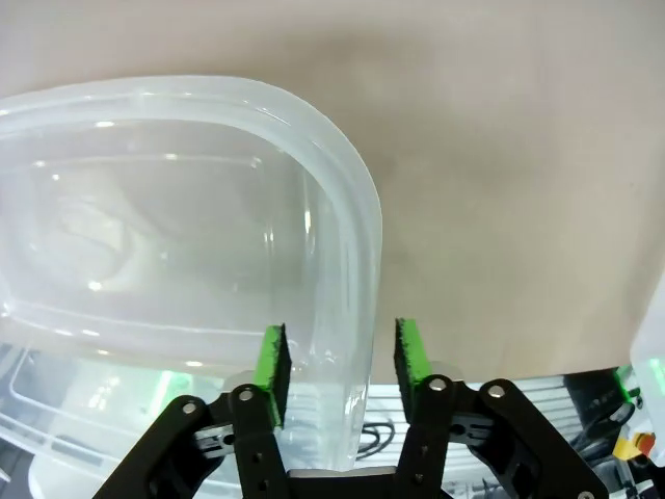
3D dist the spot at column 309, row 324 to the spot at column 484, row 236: 112 mm
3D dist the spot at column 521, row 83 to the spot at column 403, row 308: 136 mm
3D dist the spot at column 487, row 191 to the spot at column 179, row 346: 213 mm
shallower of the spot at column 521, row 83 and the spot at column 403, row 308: the spot at column 521, row 83
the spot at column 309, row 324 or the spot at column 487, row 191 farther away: the spot at column 309, row 324
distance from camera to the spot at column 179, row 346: 238 mm
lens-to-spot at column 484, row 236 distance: 186 mm
